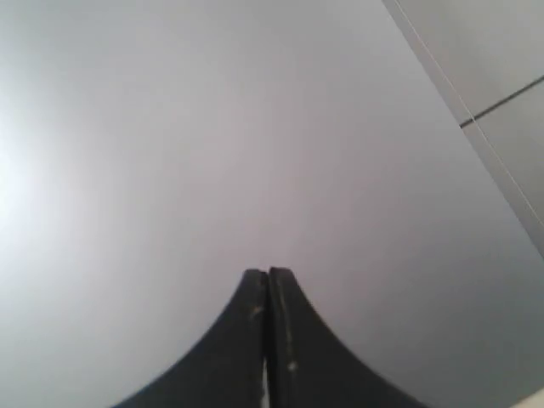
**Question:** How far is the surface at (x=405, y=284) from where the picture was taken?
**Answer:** 84.1 cm.

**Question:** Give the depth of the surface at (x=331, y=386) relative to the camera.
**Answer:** 6.7 cm.

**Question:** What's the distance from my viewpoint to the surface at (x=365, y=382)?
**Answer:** 6.9 cm.

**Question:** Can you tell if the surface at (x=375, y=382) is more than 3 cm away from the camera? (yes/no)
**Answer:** Yes.

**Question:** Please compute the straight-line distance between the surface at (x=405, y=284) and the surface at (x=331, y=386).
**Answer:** 83.1 cm.

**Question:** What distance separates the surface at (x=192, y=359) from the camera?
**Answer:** 7.3 cm.

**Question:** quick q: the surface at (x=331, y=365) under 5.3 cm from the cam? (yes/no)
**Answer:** No.

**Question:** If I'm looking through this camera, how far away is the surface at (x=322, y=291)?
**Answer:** 82.1 cm.

